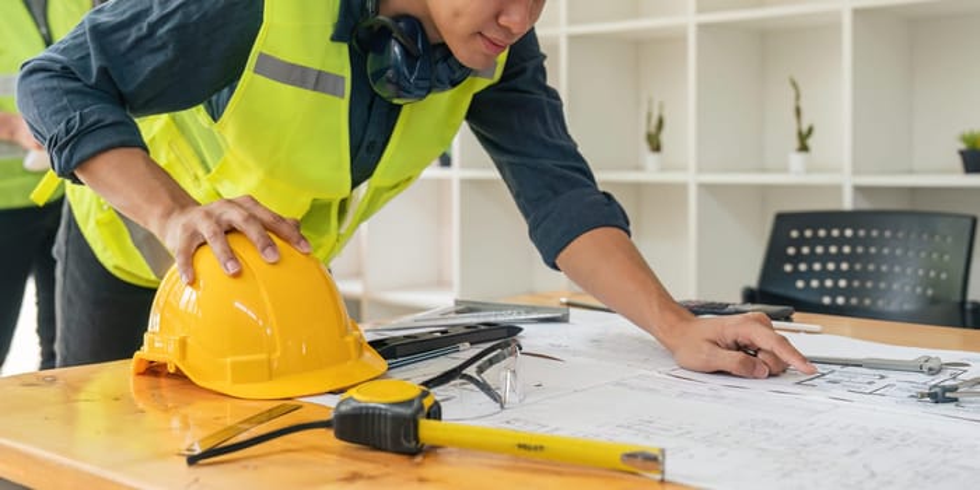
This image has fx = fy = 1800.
| width of the yellow hard hat | 0.6 feet |
| the yellow hard hat range from camera | 6.7 feet |
| the yellow hard hat real-world length | 0.9 feet |
